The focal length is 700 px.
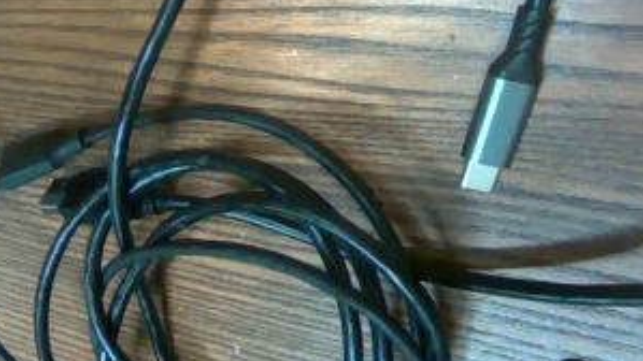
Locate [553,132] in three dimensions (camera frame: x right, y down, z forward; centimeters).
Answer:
(5.1, -1.1, 16.5)

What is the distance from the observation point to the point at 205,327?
217 mm

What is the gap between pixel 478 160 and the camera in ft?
0.541

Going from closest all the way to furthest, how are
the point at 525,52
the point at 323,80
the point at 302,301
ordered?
the point at 525,52, the point at 323,80, the point at 302,301

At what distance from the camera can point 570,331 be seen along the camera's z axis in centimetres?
17.6

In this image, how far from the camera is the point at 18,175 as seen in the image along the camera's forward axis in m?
0.213

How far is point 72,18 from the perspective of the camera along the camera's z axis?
0.205 m

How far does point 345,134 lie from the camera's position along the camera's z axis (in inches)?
7.18

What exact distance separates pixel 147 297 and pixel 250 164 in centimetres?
6.3

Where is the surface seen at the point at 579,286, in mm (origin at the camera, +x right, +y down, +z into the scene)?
(56, 23, 169)

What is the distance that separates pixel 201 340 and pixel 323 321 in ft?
0.143

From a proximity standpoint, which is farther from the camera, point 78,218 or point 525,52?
point 78,218

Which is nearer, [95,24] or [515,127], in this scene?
[515,127]

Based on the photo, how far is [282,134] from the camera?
0.185 meters

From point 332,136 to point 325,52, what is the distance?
0.022 metres

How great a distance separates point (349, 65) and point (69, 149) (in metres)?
0.092

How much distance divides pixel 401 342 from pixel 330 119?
0.057 meters

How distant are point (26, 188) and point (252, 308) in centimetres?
9.2

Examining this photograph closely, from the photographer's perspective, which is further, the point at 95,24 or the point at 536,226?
the point at 95,24

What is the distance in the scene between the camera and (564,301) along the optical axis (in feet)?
0.546

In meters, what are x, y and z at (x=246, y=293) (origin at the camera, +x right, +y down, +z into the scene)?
(-0.023, 0.033, 0.208)

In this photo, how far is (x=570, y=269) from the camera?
17.2cm

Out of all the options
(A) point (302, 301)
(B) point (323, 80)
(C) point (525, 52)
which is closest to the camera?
(C) point (525, 52)
